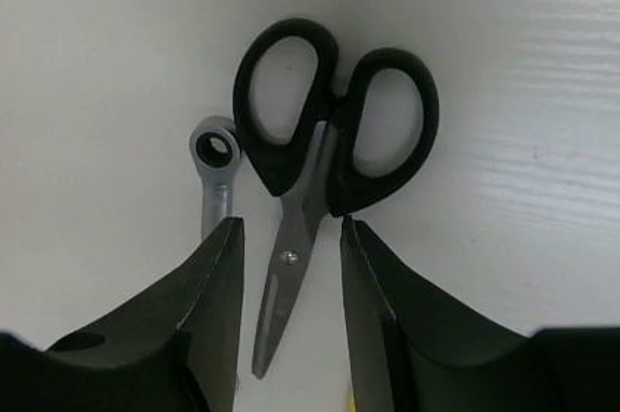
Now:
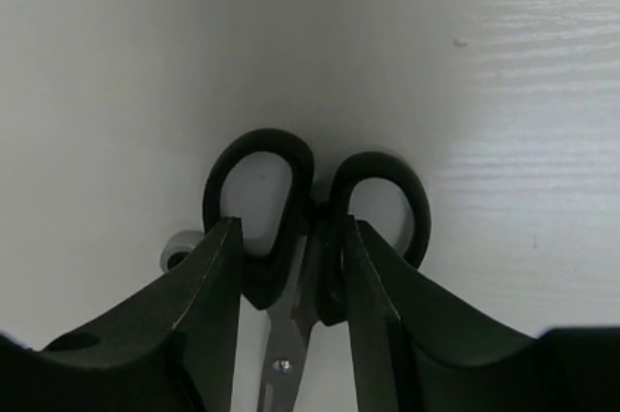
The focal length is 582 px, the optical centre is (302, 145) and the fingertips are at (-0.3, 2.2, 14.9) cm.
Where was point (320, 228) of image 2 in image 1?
[337, 115]
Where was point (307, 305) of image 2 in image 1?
[318, 196]
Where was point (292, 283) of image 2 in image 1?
[307, 171]
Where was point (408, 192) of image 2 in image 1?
[421, 86]
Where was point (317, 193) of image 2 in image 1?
[338, 86]
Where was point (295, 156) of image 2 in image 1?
[322, 45]
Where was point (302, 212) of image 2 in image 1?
[323, 96]
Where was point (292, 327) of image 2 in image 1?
[301, 220]
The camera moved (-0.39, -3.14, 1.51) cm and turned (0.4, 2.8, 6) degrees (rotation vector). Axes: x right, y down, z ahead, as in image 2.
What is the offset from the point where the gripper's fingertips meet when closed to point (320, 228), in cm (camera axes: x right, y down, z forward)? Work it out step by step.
In image 1: (337, 115)
Lens distortion: small
With the camera's turn undone = (337, 115) rotated by (-0.4, -2.8, -6) degrees = (305, 117)
Parallax in y = 117 − 228 = -111 px
Pixels from centre = 117 − 145 = -28 px
Depth = (focal length × move down − pixels from centre × move ahead) / parallax = (582 × (-3.14) − (-28) × 1.51) / (-111) = (-1827.48 − (-42.28)) / (-111) = -1785.2 / (-111) = 16.1 cm
Right of the camera = (x − centre x) × depth / focal length = (320 − 302) × 16.1 / 582 = 0.5 cm
Down from the camera = (y − centre y) × depth / focal length = (228 − 145) × 16.1 / 582 = 2.3 cm
From the fingertips = (right, down, depth) − fingertips = (0.5, 2.3, 16.1) − (-0.3, 2.2, 14.9) = (0.8, 0.1, 1.2) cm
Would the fingertips close on that exact spot? maybe
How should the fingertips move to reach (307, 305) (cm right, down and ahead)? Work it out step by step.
In image 1: (318, 196)
Lens distortion: small
With the camera's turn undone = (318, 196) rotated by (-0.4, -2.8, -6) degrees = (295, 200)
Parallax in y = 200 − 305 = -105 px
Pixels from centre = 200 − 145 = 55 px
Depth = (focal length × move down − pixels from centre × move ahead) / parallax = (582 × (-3.14) − 55 × 1.51) / (-105) = (-1827.48 − 83.05) / (-105) = -1910.53 / (-105) = 18.2 cm
Right of the camera = (x − centre x) × depth / focal length = (307 − 302) × 18.2 / 582 = 0.2 cm
Down from the camera = (y − centre y) × depth / focal length = (305 − 145) × 18.2 / 582 = 5.0 cm
From the fingertips = (right, down, depth) − fingertips = (0.2, 5.0, 18.2) − (-0.3, 2.2, 14.9) = (0.5, 2.8, 3.3) cm
Would the fingertips close on that exact spot? no
